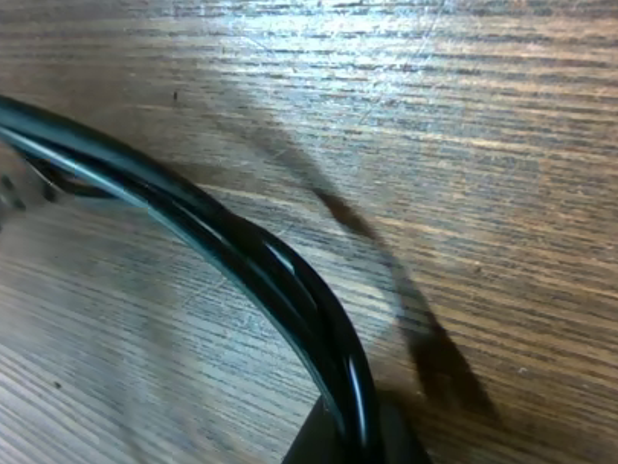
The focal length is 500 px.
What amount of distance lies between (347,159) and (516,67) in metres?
0.031

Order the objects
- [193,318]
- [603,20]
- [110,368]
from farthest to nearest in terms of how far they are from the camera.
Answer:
1. [110,368]
2. [193,318]
3. [603,20]

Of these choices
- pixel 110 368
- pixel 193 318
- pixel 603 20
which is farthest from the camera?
pixel 110 368

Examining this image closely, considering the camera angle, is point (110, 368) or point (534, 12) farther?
point (110, 368)

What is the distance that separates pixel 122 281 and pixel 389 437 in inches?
3.41

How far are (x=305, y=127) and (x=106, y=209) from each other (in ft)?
0.213

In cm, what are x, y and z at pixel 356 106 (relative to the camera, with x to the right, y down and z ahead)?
(0.8, -2.0, 8.0)

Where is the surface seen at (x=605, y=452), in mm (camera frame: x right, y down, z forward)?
(47, 35, 72)

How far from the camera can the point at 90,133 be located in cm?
9.1

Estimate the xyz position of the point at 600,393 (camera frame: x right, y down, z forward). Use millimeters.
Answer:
(44, 24, 70)

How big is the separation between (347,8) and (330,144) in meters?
0.021

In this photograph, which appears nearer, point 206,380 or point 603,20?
point 603,20

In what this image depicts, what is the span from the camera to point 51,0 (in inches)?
4.54

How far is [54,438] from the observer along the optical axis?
19.0 centimetres

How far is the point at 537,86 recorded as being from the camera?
0.063 meters

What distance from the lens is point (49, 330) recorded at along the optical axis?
0.541ft

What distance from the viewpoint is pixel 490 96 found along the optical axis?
0.067 m

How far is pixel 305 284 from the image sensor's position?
85 millimetres

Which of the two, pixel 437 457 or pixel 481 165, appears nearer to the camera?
pixel 481 165

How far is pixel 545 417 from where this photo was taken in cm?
7.6

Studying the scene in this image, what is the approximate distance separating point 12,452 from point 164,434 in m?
0.115

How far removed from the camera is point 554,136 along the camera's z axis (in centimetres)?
6.4
